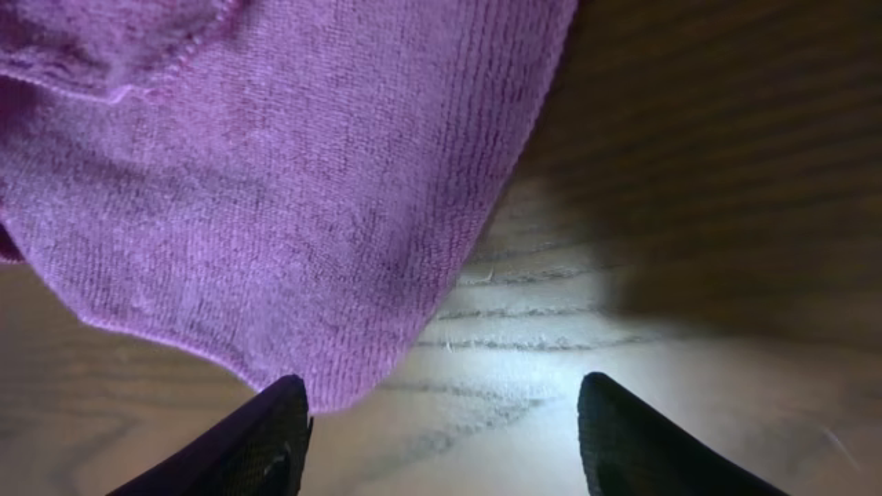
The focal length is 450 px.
[request] Which way is the cloth seen at (262, 146) from the fingertips, left or right, and how far? Use centimeters. A rough figure will do. Write numbers in words.
[reply] left: five centimetres
[request] Is the cloth seen at (262, 146) still farther away than 2.6 centimetres along the line the tool tip is pointing? Yes or no?
[reply] yes
